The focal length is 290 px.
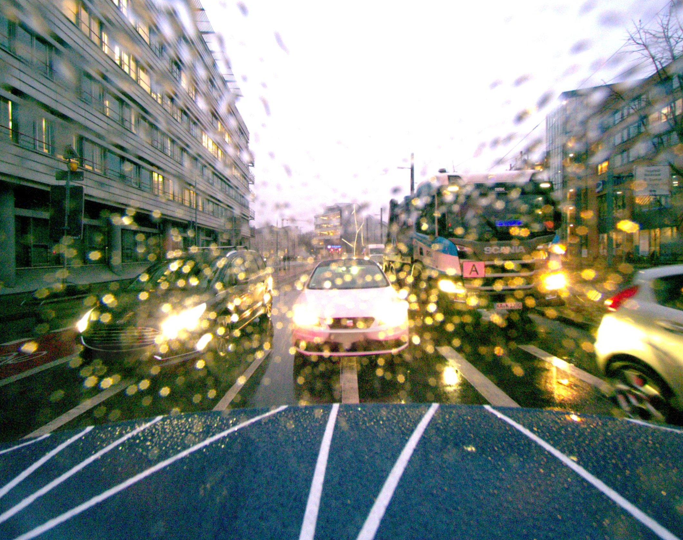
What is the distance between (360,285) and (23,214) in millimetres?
14965

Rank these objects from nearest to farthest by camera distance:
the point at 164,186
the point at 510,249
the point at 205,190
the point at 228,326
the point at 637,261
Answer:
the point at 228,326 < the point at 510,249 < the point at 164,186 < the point at 205,190 < the point at 637,261

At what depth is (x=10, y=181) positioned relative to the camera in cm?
1044

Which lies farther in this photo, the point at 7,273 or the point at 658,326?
the point at 7,273

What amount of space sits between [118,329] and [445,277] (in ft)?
16.7

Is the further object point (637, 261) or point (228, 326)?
point (637, 261)

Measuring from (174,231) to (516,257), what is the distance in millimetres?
26355

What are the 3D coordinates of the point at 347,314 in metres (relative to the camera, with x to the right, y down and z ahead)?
(0.09, 0.62, 4.22)

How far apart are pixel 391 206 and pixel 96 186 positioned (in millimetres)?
14800

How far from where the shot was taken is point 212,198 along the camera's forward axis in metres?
30.9

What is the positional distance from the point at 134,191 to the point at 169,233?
18.4ft

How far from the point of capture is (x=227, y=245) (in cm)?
3995

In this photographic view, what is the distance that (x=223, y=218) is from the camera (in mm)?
34488

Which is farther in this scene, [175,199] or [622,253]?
[622,253]

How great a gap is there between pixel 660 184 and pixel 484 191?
980 inches

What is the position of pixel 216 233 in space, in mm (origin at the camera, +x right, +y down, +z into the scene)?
(-14851, -4296, 34414)

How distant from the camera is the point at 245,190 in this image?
44.2 metres

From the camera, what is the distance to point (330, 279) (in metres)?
6.32

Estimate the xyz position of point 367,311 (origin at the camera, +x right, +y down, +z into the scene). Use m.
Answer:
(0.36, 0.59, 4.23)

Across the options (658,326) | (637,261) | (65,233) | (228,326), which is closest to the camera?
(658,326)

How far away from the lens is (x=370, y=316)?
4.20m

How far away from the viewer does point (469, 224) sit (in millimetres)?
7155

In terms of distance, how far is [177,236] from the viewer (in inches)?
1004
